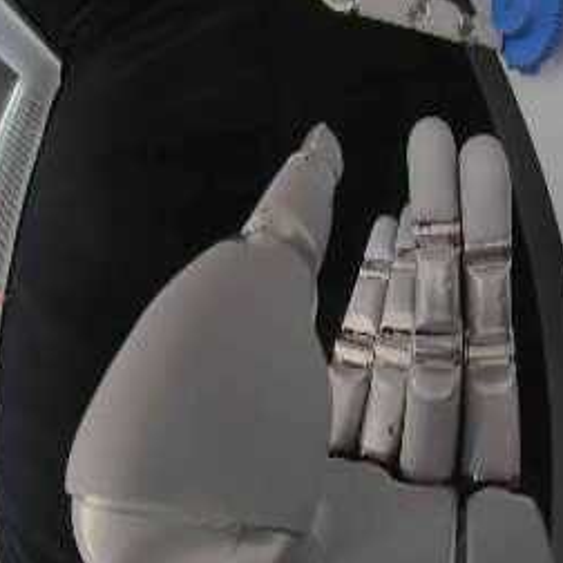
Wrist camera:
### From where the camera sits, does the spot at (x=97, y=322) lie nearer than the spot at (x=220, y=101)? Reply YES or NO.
YES

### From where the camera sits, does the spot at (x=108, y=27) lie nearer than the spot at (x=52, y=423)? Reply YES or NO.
NO

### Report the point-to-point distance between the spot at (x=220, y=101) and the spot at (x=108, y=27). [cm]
116 cm

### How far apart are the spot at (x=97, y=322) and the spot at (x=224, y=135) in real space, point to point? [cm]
56 cm

